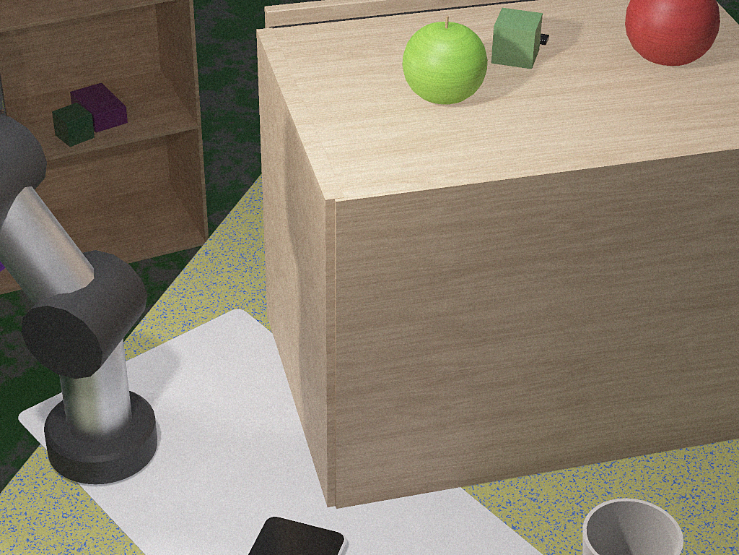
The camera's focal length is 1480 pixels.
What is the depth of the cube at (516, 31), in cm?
126.9
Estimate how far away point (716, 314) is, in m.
1.275
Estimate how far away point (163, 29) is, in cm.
298.9
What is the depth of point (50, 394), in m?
2.718
